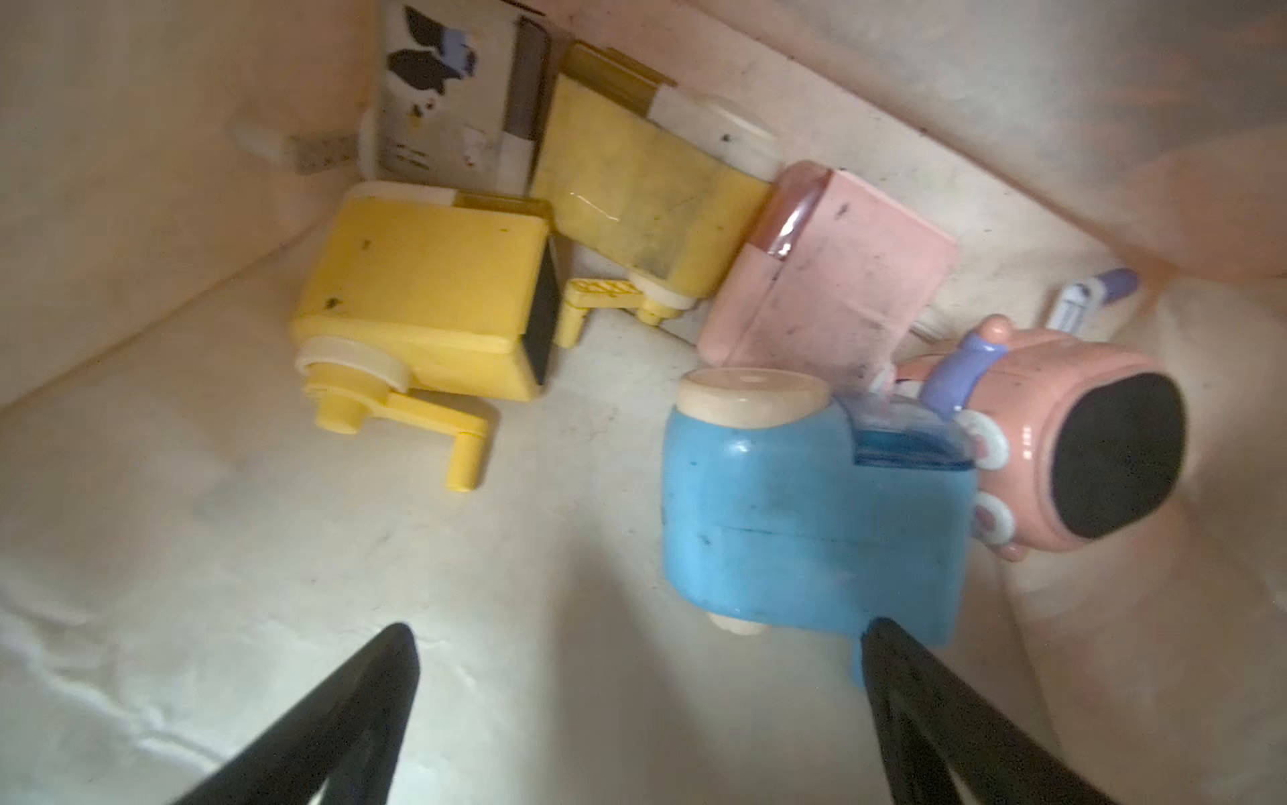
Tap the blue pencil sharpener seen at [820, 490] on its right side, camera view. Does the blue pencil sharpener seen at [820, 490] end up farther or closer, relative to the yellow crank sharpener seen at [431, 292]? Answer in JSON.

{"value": "closer"}

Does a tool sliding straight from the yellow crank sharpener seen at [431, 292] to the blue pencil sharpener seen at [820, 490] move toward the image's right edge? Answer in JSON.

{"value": "yes"}

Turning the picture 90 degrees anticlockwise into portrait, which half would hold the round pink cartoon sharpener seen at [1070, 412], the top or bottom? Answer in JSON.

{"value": "top"}

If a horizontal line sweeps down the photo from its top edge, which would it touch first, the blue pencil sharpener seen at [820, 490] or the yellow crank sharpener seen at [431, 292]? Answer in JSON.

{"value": "the yellow crank sharpener"}

